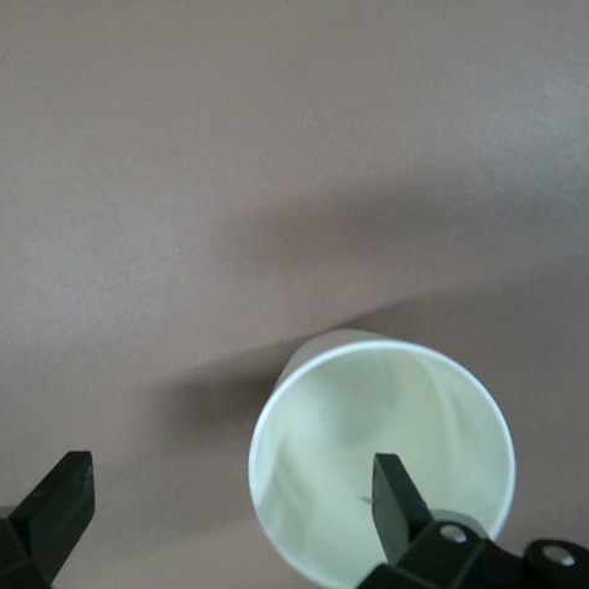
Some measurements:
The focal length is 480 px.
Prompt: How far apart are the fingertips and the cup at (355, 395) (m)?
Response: 0.077m

